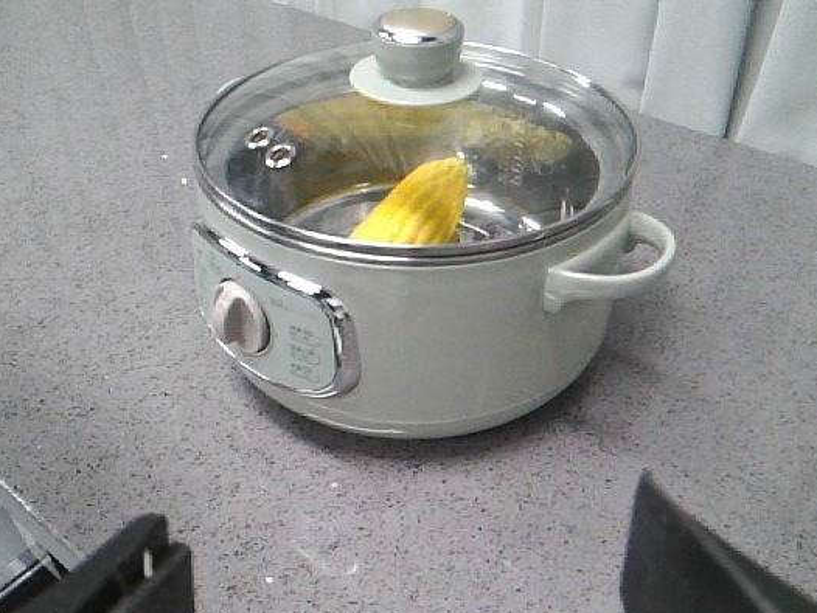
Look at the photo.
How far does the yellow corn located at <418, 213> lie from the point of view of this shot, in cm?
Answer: 44.5 cm
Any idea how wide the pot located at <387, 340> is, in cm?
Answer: 24.4 cm
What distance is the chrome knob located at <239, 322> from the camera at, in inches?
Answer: 14.9 in
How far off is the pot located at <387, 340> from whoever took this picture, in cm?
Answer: 35.9 cm
